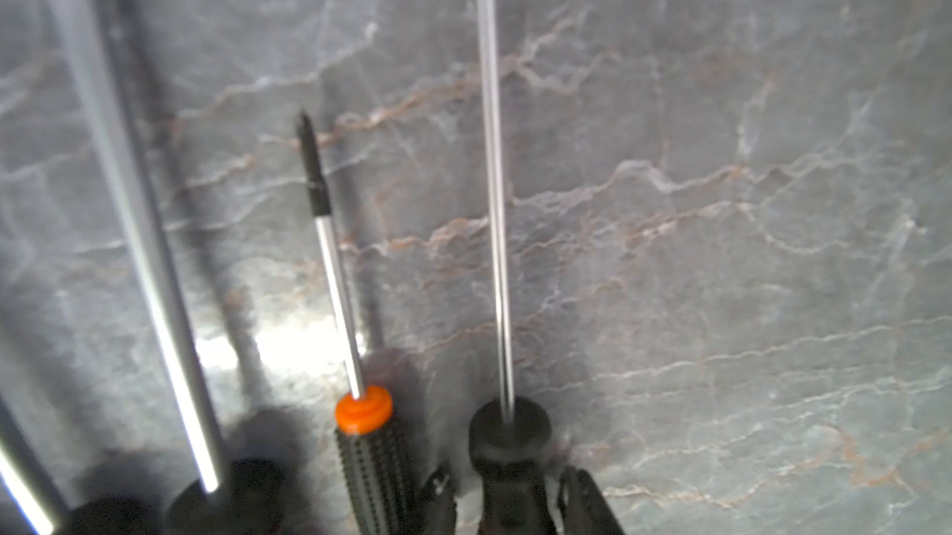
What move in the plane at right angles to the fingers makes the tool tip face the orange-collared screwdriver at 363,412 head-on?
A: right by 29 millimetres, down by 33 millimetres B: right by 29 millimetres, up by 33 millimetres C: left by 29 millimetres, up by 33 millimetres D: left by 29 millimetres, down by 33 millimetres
C
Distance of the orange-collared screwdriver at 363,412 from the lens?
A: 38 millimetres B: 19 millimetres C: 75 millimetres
C
